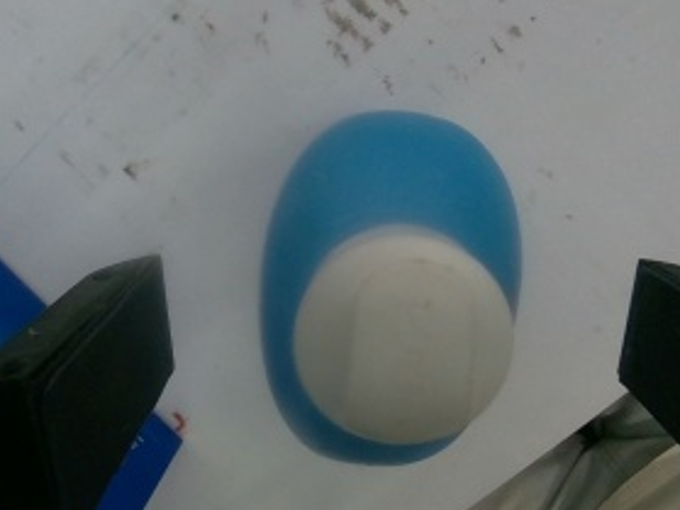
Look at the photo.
For this image, determine the depth of the white cap located at (403, 330). No need to be exact. Spell it out. -> seven centimetres
Would you say point (374, 298) is behind point (13, 225), depth-wise, from the camera's view? Answer yes or no. -> no
From this vantage point, how far off is point (81, 250)? No need to be exact. Spell it out. -> twenty-seven centimetres
How far into the scene is point (534, 128), counting from the camera? No need to be exact. Spell it out. -> twenty-five centimetres
I'm trying to figure out if point (413, 291) or point (571, 20) is closer to the camera. Which? -> point (413, 291)
How far does the camera sit from point (10, 206)? No need to be exact. Spell it out. -> twenty-six centimetres
How far does point (13, 225) sit from the white cap located at (403, 330)? No need to be exact. Spell it out. -> twenty-six centimetres
How far is point (534, 128) from point (374, 298)? No need to be exact. Spell it out. -> twenty-one centimetres
